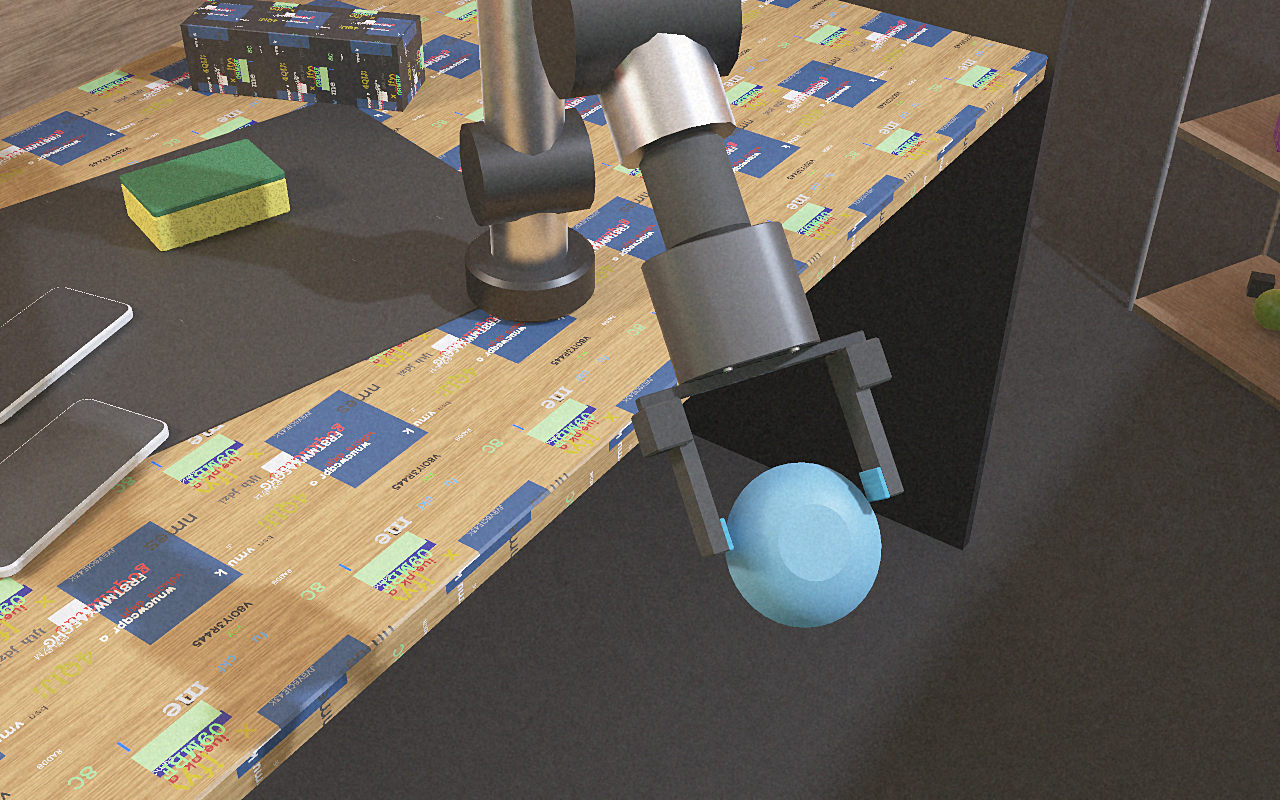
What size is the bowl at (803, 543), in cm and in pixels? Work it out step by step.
True size ≈ 7.6 cm
Edges: (798, 626), (808, 463)
Size in pixels = √((808 − 798)² + (626 − 463)²) = 163 px
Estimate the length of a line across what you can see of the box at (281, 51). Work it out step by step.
True size ≈ 22.3 cm
Edges: (183, 42), (423, 64)
Size in pixels = √((423 − 183)² + (64 − 42)²) = 241 px
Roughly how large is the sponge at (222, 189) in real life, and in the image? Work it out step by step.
True size ≈ 12.7 cm
Edges: (130, 216), (284, 172)
Size in pixels = √((284 − 130)² + (216 − 172)²) = 160 px
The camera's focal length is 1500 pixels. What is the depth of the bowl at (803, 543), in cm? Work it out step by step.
Distance = focal length × true size / size in pixels = 1500 × 7.6 / 163 = 69.9 cm
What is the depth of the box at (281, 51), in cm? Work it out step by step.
Distance = focal length × true size / size in pixels = 1500 × 22.3 / 241 = 138.8 cm
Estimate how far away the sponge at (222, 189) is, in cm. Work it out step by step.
Distance = focal length × true size / size in pixels = 1500 × 12.7 / 160 = 119.1 cm
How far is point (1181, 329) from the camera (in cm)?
230.5
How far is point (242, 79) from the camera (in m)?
1.414
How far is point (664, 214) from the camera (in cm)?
70.2
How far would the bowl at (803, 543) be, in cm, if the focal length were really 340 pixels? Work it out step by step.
Distance = focal length × true size / size in pixels = 340 × 7.6 / 163 = 15.9 cm
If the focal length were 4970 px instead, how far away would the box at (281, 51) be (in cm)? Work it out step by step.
Distance = focal length × true size / size in pixels = 4970 × 22.3 / 241 = 459.9 cm
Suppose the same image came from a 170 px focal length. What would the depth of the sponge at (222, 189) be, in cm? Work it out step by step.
Distance = focal length × true size / size in pixels = 170 × 12.7 / 160 = 13.5 cm
